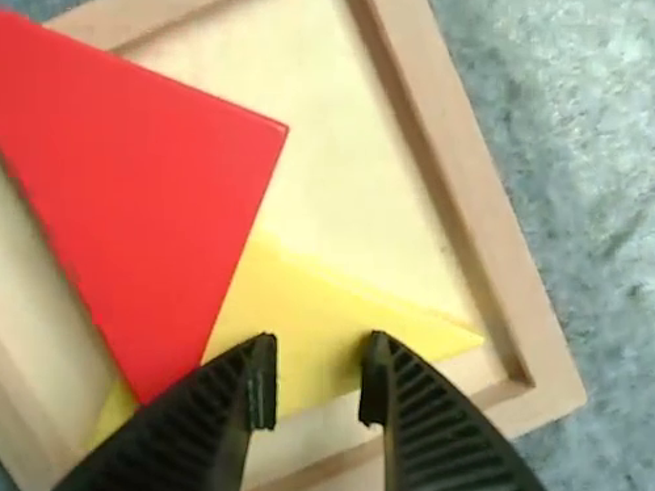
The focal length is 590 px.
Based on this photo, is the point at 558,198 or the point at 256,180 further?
the point at 558,198

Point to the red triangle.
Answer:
(131, 201)

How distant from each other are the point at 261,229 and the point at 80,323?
0.044 m

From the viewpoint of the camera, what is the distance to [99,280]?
0.110 meters

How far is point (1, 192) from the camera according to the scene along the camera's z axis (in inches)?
4.73

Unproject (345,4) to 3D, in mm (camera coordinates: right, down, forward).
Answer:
(4, -48, 118)

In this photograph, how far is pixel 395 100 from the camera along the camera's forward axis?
12.3 centimetres

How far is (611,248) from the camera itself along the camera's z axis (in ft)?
0.447

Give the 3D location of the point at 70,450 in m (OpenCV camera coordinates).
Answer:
(-0.058, 0.046, 0.133)

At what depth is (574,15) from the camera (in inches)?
4.90

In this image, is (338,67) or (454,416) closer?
(454,416)

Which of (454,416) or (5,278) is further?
(5,278)

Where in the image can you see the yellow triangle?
(335, 311)

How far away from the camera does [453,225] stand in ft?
0.425

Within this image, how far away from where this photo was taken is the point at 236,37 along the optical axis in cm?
11.6

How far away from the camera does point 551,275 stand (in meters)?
0.136

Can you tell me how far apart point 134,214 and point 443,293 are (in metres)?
0.068

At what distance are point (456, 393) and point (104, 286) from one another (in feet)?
0.219
